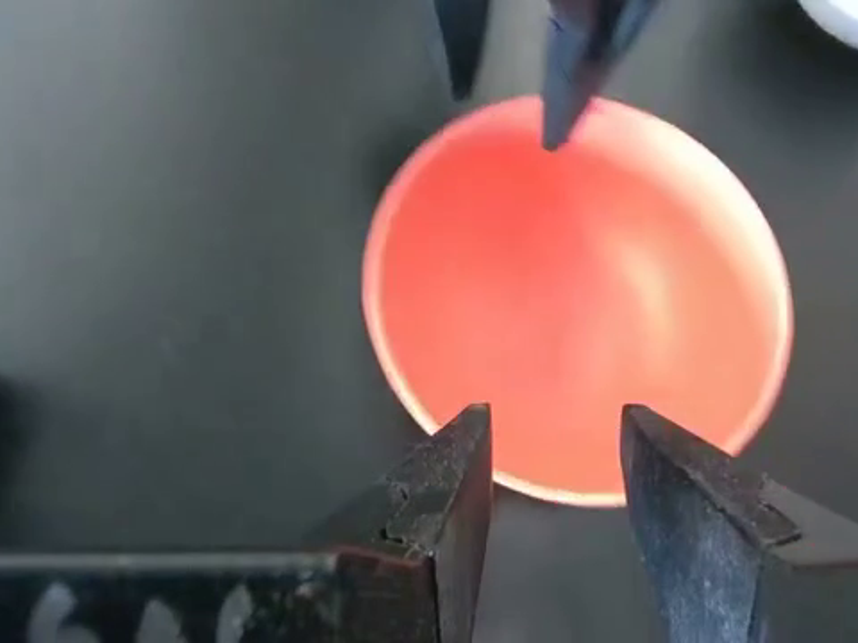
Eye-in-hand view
Query: how far to the plain orange-red round bowl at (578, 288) from the fingertips
Answer in millimeters. No need to be exact.
Result: 166
